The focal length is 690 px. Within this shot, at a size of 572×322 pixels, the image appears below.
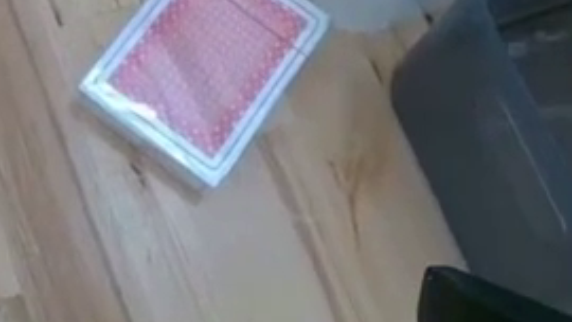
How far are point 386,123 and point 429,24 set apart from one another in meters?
0.055

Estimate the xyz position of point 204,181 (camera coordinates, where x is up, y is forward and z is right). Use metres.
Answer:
(-0.008, 0.264, -0.032)

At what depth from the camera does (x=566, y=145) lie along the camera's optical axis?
0.345 m

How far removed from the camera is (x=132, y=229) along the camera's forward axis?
0.876 ft

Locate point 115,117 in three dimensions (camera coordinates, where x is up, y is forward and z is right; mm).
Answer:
(17, 260, -66)

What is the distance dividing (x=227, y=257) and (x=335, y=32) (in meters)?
0.114

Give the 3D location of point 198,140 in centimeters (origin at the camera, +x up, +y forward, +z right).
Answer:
(0.8, 26.6, -3.5)

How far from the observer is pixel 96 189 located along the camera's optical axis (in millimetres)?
266

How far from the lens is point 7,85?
0.863 ft

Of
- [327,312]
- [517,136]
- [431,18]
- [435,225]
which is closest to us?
[517,136]

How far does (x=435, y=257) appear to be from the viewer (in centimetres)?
31.0

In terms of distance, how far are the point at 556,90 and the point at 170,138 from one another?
188 mm

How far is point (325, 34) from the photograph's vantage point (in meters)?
0.319

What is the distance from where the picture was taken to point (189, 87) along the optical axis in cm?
27.1

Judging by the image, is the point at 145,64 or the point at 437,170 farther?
the point at 437,170

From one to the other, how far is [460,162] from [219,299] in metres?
0.109

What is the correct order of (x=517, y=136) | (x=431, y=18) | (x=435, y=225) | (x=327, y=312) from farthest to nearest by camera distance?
(x=431, y=18)
(x=435, y=225)
(x=327, y=312)
(x=517, y=136)

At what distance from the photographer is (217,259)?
0.907 ft

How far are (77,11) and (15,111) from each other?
52 mm

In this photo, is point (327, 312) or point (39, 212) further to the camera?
point (327, 312)

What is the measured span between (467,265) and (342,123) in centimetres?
8.0

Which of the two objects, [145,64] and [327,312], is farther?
[327,312]

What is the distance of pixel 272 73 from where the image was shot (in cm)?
28.5
